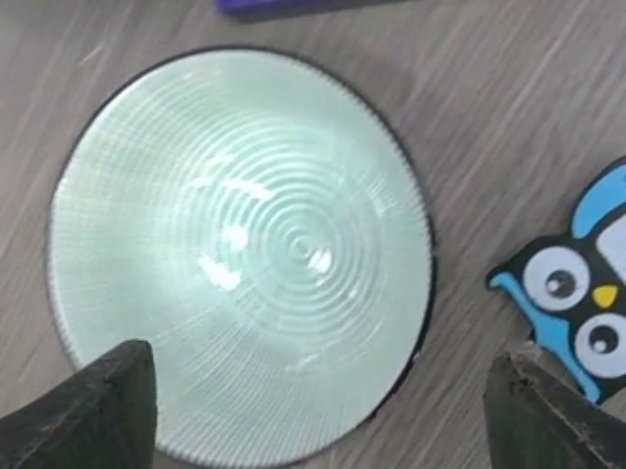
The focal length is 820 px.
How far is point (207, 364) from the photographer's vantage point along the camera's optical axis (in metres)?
0.241

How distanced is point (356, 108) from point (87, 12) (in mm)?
134

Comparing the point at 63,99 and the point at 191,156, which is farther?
the point at 63,99

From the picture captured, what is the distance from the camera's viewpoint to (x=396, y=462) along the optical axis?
259 millimetres

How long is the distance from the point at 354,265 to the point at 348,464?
0.223 ft

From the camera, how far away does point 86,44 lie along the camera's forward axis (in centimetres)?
29.5

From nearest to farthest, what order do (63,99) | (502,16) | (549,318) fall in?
(549,318)
(502,16)
(63,99)

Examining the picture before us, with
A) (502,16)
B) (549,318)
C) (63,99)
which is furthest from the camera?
(63,99)

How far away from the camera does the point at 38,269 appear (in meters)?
0.303

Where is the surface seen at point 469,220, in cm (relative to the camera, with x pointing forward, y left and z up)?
(25.0, -4.8, 0.4)

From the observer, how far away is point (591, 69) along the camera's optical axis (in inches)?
9.33

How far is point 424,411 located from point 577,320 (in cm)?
6.0

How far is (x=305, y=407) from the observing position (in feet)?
0.732

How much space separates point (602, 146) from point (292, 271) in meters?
0.100

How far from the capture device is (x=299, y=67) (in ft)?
0.683

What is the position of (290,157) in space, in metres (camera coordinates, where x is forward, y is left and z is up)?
(0.244, 0.006, 0.022)

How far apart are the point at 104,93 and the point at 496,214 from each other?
14.3 centimetres

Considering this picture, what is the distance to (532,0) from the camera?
242 mm

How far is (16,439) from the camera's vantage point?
0.099m

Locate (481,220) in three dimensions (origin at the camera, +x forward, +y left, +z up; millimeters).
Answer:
(249, -51, 4)

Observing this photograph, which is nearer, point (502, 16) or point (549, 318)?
point (549, 318)

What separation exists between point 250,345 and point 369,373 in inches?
1.88
